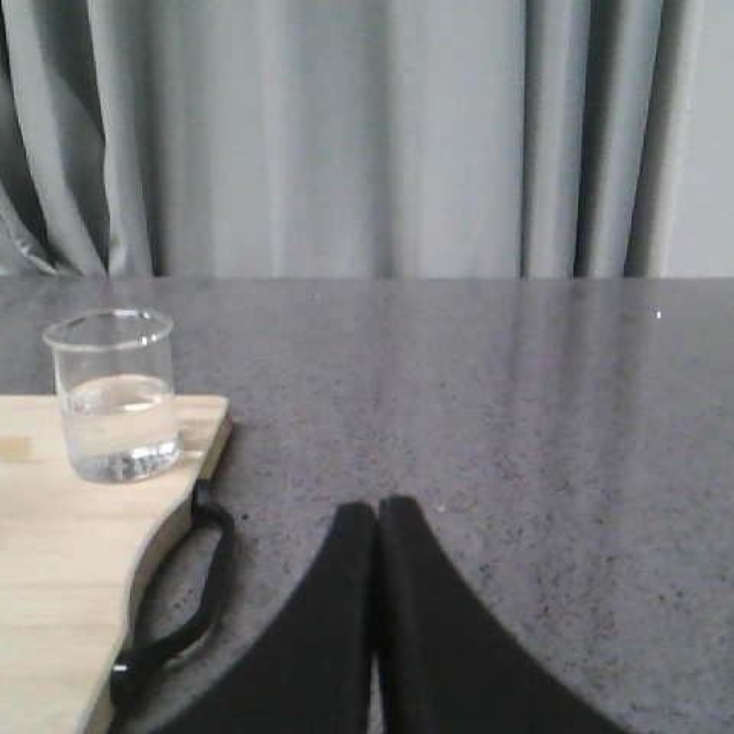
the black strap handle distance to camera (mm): 216
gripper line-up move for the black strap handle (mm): 71 left; 89 down
